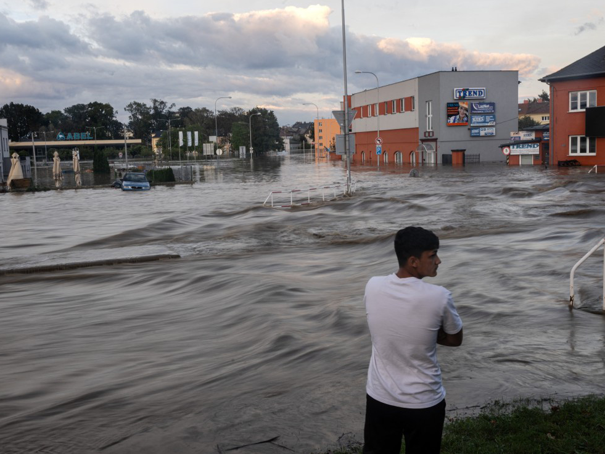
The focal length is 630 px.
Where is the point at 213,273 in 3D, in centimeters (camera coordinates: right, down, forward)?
(-210, 110, 1493)

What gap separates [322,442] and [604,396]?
275cm

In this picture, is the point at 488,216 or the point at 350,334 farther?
the point at 488,216

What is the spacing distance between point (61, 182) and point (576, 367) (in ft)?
193

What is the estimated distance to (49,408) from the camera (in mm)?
6909

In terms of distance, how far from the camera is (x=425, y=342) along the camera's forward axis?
3.81 metres

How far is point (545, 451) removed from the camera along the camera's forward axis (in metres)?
4.86

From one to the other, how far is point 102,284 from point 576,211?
17.6 m

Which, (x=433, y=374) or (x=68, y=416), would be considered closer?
(x=433, y=374)

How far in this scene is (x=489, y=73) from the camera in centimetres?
7282

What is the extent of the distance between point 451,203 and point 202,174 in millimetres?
41592

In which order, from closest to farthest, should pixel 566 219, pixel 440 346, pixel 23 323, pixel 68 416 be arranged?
pixel 68 416
pixel 440 346
pixel 23 323
pixel 566 219

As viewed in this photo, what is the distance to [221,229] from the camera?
77.1 ft

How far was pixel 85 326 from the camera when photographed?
1056 centimetres

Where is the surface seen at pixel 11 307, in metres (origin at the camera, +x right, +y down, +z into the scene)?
(-5.51, 1.52, 12.01)

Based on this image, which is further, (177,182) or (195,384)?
(177,182)

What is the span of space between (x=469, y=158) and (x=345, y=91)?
134ft

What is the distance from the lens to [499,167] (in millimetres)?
60554

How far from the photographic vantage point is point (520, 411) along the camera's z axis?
225 inches

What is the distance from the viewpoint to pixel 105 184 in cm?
5613

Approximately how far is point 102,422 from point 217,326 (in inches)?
168

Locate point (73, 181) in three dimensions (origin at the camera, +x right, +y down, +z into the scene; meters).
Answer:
(-22.58, -4.48, 62.51)

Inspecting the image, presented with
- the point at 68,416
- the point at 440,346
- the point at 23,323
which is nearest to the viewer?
the point at 68,416
